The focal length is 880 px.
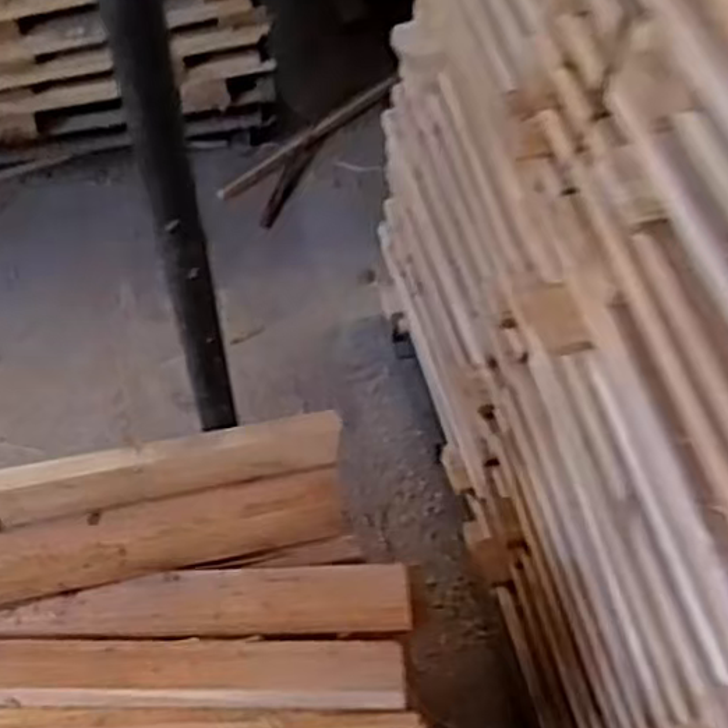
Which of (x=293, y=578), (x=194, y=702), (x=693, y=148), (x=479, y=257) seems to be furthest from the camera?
(x=479, y=257)

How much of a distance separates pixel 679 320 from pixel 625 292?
70 millimetres

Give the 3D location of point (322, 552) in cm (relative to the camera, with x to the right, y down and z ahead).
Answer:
(-3.9, 17.8, 79.7)

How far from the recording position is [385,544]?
1338 mm

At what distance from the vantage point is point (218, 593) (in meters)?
0.740

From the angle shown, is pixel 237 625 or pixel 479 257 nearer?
pixel 237 625

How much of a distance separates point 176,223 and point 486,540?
68.6 cm

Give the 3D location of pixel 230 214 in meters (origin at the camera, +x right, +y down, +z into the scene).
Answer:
(-0.267, -0.272, 1.829)

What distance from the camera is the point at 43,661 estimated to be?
0.682 metres

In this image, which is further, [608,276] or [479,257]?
[479,257]

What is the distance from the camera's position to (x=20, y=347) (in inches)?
63.79

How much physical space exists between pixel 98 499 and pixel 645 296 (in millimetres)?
453

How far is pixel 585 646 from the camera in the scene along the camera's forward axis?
85.2 cm

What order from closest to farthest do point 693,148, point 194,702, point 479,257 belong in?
point 693,148 → point 194,702 → point 479,257

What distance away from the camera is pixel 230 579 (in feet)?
2.462

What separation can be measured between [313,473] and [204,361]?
160mm

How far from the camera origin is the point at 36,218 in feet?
5.709

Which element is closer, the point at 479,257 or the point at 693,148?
the point at 693,148

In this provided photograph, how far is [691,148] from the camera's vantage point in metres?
0.599

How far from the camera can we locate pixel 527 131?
81.5 centimetres

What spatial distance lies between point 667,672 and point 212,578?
389 mm

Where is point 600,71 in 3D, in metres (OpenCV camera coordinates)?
(0.162, -0.192, 0.693)

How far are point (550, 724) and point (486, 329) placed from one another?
0.476 m
